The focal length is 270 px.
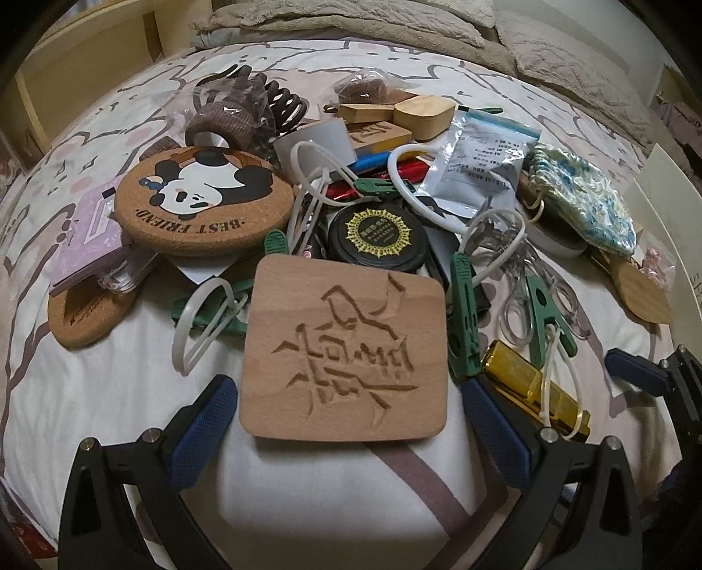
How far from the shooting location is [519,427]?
2.65 inches

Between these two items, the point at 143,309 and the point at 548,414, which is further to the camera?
the point at 143,309

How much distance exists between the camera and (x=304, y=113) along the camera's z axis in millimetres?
192

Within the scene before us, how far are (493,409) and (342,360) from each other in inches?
2.24

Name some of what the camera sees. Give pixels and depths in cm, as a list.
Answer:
- panda cork coaster (203, 202): 10.3 cm
- gold bar (535, 394): 9.5 cm
- black round tin (377, 234): 12.4 cm
- carved character (346, 350): 8.8 cm

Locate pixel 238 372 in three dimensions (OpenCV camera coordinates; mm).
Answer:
(-46, 30, 104)

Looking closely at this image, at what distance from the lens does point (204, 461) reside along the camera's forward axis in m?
0.071

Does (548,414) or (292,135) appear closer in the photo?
(548,414)

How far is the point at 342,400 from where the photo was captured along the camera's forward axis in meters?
0.083

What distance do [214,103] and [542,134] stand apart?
389 mm

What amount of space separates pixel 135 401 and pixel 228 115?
16.5 centimetres

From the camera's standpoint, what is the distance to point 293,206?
127 mm

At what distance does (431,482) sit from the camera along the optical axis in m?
0.086

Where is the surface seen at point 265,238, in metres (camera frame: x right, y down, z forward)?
(-0.036, -0.026, 0.109)

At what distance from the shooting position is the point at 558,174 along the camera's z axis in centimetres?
12.6

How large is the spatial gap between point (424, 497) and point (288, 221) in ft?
0.446

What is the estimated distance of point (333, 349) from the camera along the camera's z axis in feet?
0.287
